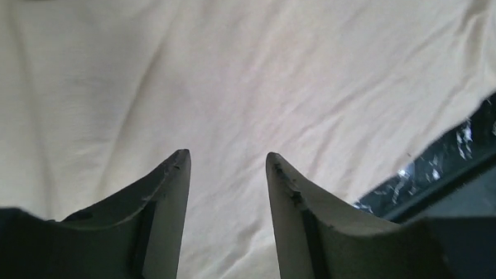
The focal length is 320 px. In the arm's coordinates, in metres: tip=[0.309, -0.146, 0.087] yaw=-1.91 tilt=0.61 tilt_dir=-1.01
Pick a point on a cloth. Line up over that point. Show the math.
Cloth: pixel (327, 42)
Going straight down, the gripper lands at: (184, 104)
Gap right in the image ≈ 0.109 m
Gap up in the image ≈ 0.035 m
Image right, in the arm's axes = (cos(yaw), sin(yaw)) = (cos(-1.91), sin(-1.91)) = (-0.333, -0.943)
Image up, in the arm's axes = (-sin(yaw), cos(yaw)) = (0.943, -0.333)
Move = gap right × image right + gap up × image up = 0.109 × (-0.333, -0.943) + 0.035 × (0.943, -0.333) = (-0.003, -0.114) m
Goal = tip + move = (0.309, -0.146) + (-0.003, -0.114) = (0.306, -0.260) m
Distance to move = √((-0.003)² + (-0.114)²) = 0.114 m
Lined up already (within 0.02 m)? 0.114 ≥ 0.02, so no
